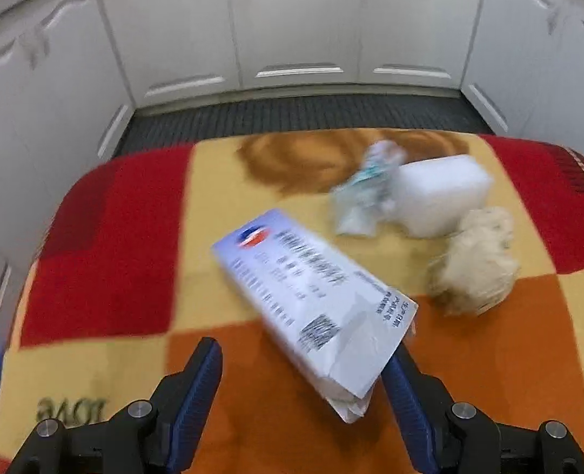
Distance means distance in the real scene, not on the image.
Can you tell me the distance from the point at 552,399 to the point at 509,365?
0.039 m

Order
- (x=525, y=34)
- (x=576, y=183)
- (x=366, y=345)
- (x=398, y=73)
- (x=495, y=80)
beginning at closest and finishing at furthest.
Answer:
(x=366, y=345), (x=576, y=183), (x=525, y=34), (x=495, y=80), (x=398, y=73)

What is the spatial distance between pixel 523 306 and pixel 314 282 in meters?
0.145

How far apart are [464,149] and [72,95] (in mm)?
1002

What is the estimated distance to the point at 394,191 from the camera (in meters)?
0.183

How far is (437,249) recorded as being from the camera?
196 millimetres

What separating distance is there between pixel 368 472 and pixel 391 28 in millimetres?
1312

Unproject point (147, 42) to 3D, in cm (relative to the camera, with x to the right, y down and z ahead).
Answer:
(-53.2, -73.1, 99.8)

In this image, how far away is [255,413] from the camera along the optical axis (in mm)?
146

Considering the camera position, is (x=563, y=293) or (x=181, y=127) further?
(x=181, y=127)

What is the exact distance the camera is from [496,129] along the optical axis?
40.01 inches

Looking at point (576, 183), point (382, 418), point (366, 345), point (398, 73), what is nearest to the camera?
point (366, 345)

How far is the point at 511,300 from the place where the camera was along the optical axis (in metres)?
0.170

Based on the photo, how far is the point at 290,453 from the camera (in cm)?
13.3

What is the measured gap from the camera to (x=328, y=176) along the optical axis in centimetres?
24.0

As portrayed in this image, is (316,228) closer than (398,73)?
Yes

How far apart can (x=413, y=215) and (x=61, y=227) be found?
26.7cm

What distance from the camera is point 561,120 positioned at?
26.39 inches

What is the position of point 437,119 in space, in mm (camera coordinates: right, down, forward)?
(562, -470, 1156)

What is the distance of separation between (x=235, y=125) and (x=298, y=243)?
1134 millimetres

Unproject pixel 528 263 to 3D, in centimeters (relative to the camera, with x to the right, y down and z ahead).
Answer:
(16.1, 1.5, 18.5)

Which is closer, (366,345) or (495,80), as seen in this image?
(366,345)

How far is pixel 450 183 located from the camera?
6.72 inches
